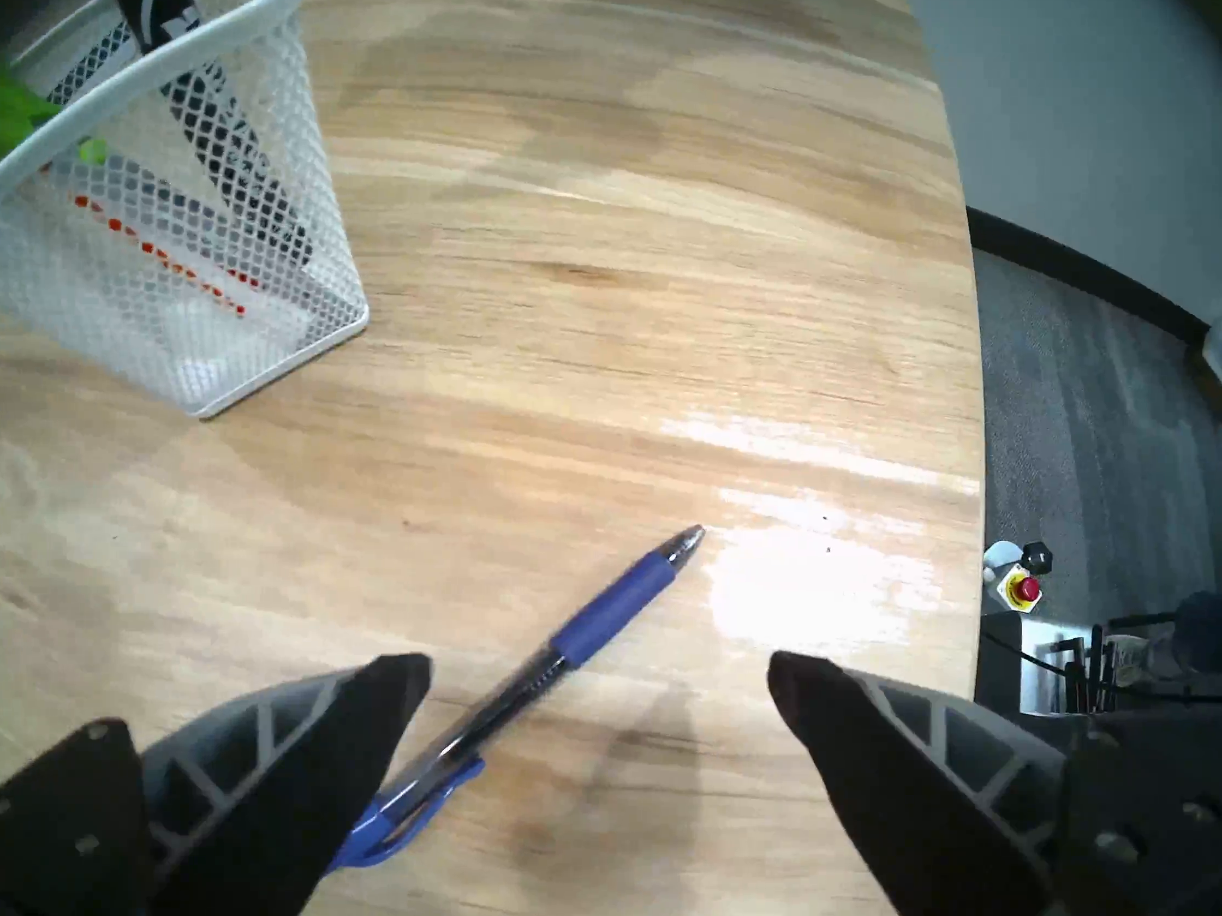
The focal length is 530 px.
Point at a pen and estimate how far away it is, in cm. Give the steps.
Position in the image: (551, 664)
Edge pixels: (342, 867), (682, 531)
Apparent size = √((682 − 342)² + (867 − 531)²) = 478 px
True size ≈ 12.8 cm
Depth = focal length × true size / apparent size = 530 × 12.8 / 478 = 14.2 cm
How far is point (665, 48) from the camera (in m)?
0.237
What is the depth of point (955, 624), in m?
0.159
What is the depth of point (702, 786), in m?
0.141
